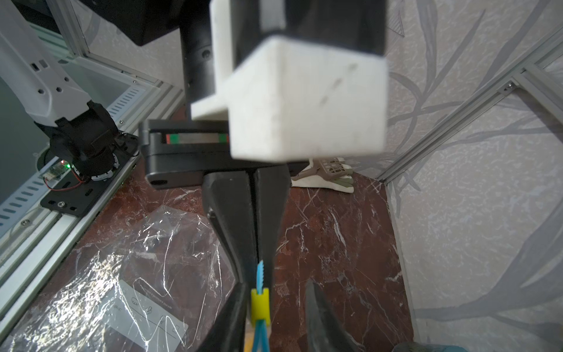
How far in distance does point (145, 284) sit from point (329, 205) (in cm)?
44.9

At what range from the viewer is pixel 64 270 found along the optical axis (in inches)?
12.59

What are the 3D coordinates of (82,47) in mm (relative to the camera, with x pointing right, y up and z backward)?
(-538, 338, -551)

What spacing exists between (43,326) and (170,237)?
189 mm

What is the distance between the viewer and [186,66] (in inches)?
5.53

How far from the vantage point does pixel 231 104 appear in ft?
0.173

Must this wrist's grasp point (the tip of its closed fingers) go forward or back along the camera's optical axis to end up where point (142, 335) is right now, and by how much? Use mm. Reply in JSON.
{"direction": "forward", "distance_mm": 214}

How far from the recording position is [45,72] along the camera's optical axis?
25.4 cm

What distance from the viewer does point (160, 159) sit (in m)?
0.091

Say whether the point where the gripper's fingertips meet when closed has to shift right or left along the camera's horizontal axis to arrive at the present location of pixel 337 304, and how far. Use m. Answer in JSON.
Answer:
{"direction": "right", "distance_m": 0.135}

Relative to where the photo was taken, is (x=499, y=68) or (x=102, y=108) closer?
(x=102, y=108)

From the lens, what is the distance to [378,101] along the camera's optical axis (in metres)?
0.043

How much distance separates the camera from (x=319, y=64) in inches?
1.43

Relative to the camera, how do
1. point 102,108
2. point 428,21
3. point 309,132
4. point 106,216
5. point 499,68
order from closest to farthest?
point 309,132 → point 102,108 → point 106,216 → point 428,21 → point 499,68

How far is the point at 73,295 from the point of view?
0.308 meters

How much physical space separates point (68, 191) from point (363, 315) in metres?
0.637

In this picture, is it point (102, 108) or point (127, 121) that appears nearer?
point (102, 108)

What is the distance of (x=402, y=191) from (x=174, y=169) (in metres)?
0.719

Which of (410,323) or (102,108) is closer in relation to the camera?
(102,108)

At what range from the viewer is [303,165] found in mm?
137

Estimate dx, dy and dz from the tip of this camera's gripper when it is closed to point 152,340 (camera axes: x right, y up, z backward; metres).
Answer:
(-0.193, -0.189, -0.216)

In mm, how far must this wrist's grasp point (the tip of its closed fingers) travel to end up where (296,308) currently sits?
363

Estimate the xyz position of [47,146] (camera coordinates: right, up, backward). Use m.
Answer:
(-0.461, 0.058, -0.401)

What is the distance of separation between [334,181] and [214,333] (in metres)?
0.575

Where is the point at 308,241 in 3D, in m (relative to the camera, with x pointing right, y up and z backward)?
(0.083, -0.146, -0.484)

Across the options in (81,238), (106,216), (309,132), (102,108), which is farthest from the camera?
(106,216)

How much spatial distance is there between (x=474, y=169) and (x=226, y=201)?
0.613m
